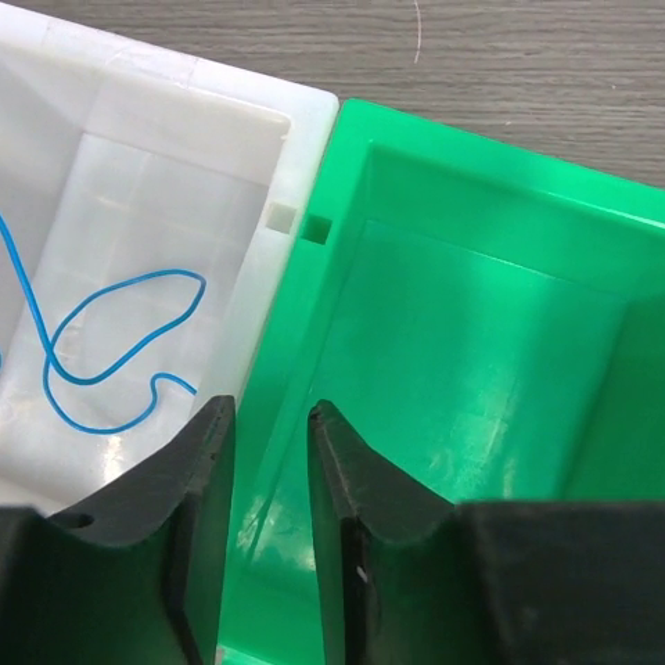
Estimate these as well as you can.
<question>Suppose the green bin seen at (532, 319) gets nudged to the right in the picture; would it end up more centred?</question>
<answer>no</answer>
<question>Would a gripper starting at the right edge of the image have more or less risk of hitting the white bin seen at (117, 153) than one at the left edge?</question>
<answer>less</answer>
